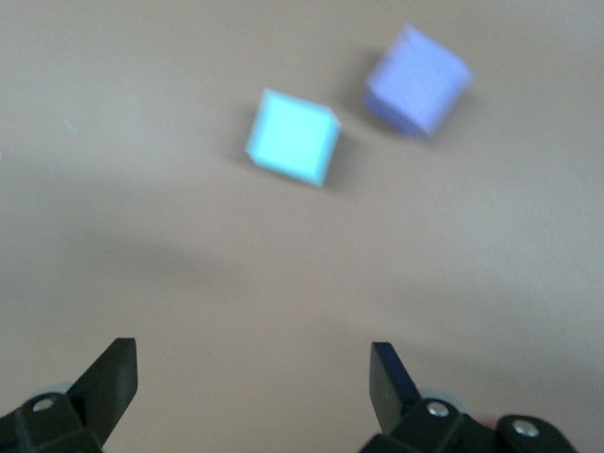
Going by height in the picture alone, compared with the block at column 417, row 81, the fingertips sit lower.
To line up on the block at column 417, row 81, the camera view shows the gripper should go up.
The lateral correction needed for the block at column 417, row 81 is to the right.
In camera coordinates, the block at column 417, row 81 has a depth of 0.33 meters.
